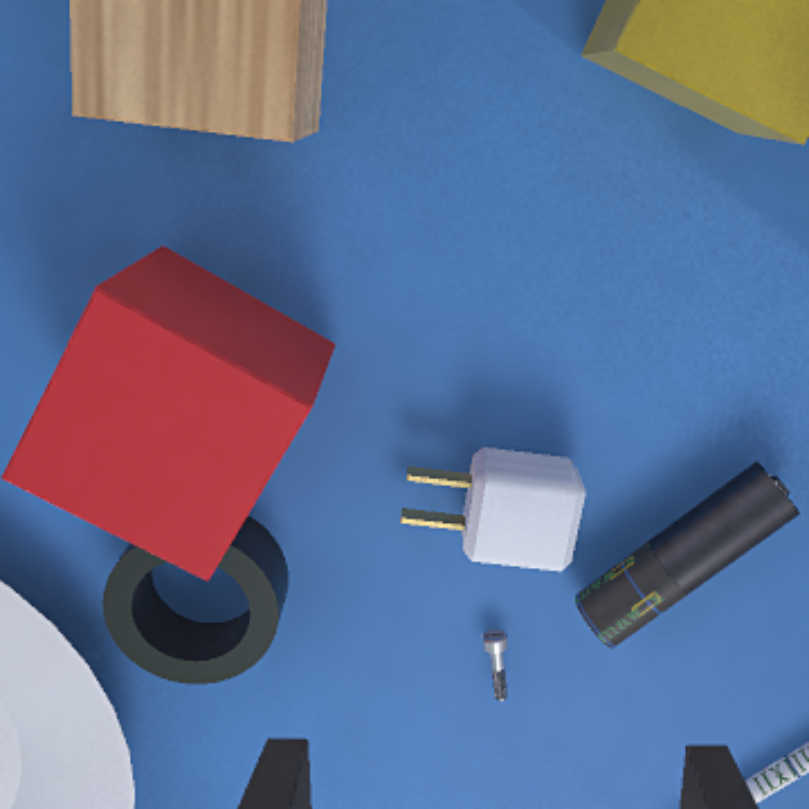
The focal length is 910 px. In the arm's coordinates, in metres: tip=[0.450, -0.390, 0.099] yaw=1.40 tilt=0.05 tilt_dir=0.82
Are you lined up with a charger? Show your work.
Charger: pixel (511, 508)
Going straight down, the gripper lands at: (471, 518)
Gap right in the image ≈ 0.010 m
Gap up in the image ≈ 0.004 m
Image right, in the arm's axes = (cos(yaw), sin(yaw)) = (cos(1.40), sin(1.40)) = (0.170, 0.985)
Image up, in the arm's axes = (-sin(yaw), cos(yaw)) = (-0.985, 0.170)
Move = gap right · image right + gap up · image up = 0.010 · (0.170, 0.985) + 0.004 · (-0.985, 0.170) = (-0.002, 0.011) m
Goal = tip + move = (0.450, -0.390) + (-0.002, 0.011) = (0.448, -0.379) m
Length of the move = √((-0.002)² + 0.011²) = 0.011 m
Lined up (within 0.02 m)? 0.011 < 0.02, so yes
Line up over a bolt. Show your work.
Bolt: pixel (497, 648)
Going straight down, the gripper lands at: (471, 518)
Gap right in the image ≈ 0.008 m
Gap up in the image ≈ -0.048 m
Image right, in the arm's axes = (cos(yaw), sin(yaw)) = (cos(1.40), sin(1.40)) = (0.170, 0.985)
Image up, in the arm's axes = (-sin(yaw), cos(yaw)) = (-0.985, 0.170)
Move = gap right · image right + gap up · image up = 0.008 · (0.170, 0.985) + (-0.048) · (-0.985, 0.170) = (0.049, 0.000) m
Goal = tip + move = (0.450, -0.390) + (0.049, 0.000) = (0.499, -0.390) m
Length of the move = √(0.049² + 0.000²) = 0.049 m
Lined up to begin with (within 0.02 m)? 0.049 ≥ 0.02, so no
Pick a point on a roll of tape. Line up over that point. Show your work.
Roll of tape: pixel (187, 639)
Going straight down, the gripper lands at: (471, 518)
Gap right in the image ≈ -0.081 m
Gap up in the image ≈ -0.042 m
Image right, in the arm's axes = (cos(yaw), sin(yaw)) = (cos(1.40), sin(1.40)) = (0.170, 0.985)
Image up, in the arm's axes = (-sin(yaw), cos(yaw)) = (-0.985, 0.170)
Move = gap right · image right + gap up · image up = -0.081 · (0.170, 0.985) + (-0.042) · (-0.985, 0.170) = (0.028, -0.087) m
Goal = tip + move = (0.450, -0.390) + (0.028, -0.087) = (0.478, -0.477) m
Length of the move = √(0.028² + (-0.087)²) = 0.091 m
Lined up to begin with (within 0.02 m)? 0.091 ≥ 0.02, so no
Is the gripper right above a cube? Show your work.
Cube: pixel (169, 410)
Going straight down, the gripper lands at: (471, 518)
Gap right in the image ≈ -0.067 m
Gap up in the image ≈ 0.042 m
Image right, in the arm's axes = (cos(yaw), sin(yaw)) = (cos(1.40), sin(1.40)) = (0.170, 0.985)
Image up, in the arm's axes = (-sin(yaw), cos(yaw)) = (-0.985, 0.170)
Move = gap right · image right + gap up · image up = -0.067 · (0.170, 0.985) + 0.042 · (-0.985, 0.170) = (-0.053, -0.059) m
Goal = tip + move = (0.450, -0.390) + (-0.053, -0.059) = (0.397, -0.449) m
Length of the move = √((-0.053)² + (-0.059)²) = 0.079 m
Lined up (within 0.02 m)? 0.079 ≥ 0.02, so no
